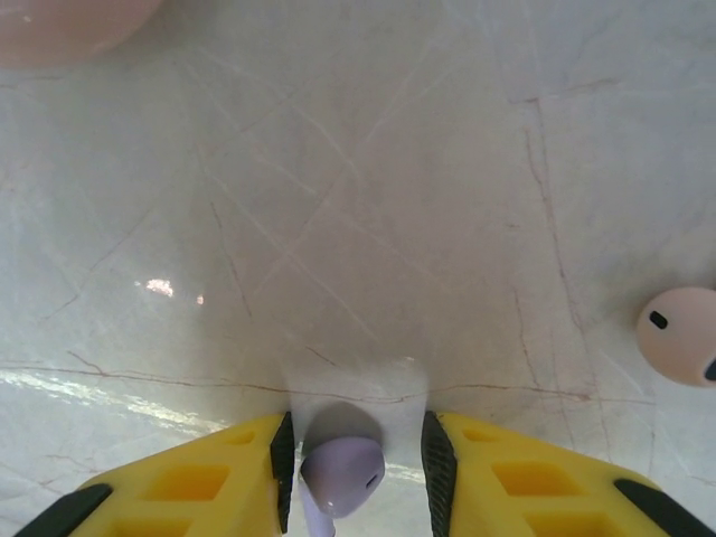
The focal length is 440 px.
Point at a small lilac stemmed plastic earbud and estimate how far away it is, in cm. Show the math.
Pixel: (341, 472)
Endpoints: (308, 455), (361, 504)
Span in the image = √((361 − 308)² + (504 − 455)²) = 72 px
Real span ≈ 1.4 cm
Distance from the camera = focal length × real span / span in the image = 440 × 1.4 / 72 = 8.6 cm
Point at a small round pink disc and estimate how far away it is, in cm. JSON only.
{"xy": [43, 33], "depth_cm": 6.1}
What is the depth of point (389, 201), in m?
0.071
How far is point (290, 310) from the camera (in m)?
0.080
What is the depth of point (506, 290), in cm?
7.7
